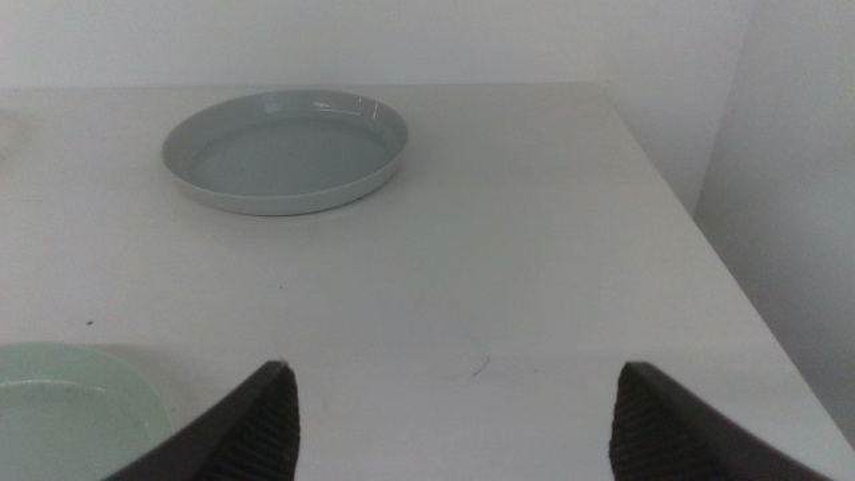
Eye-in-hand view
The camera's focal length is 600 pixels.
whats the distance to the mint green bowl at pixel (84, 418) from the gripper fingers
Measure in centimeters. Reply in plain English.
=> Around 23.6 centimetres, I'd say.
